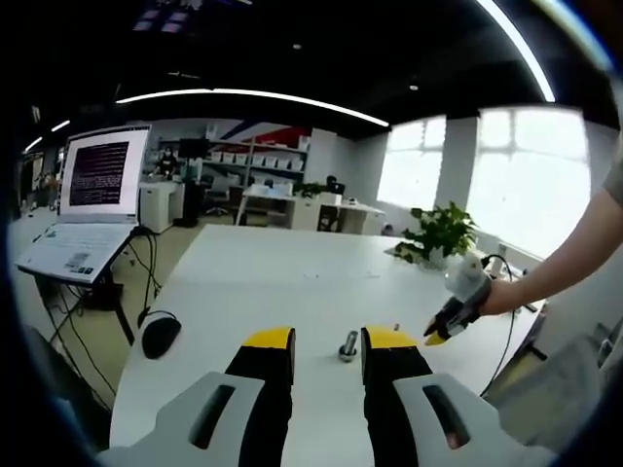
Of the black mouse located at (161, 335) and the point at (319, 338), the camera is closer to the black mouse located at (161, 335).
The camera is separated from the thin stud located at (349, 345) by 13.6 inches.
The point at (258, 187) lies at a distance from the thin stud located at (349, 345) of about 132.8 inches.
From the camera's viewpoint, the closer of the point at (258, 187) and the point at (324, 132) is the point at (258, 187).
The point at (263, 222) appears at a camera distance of 160.3 inches.
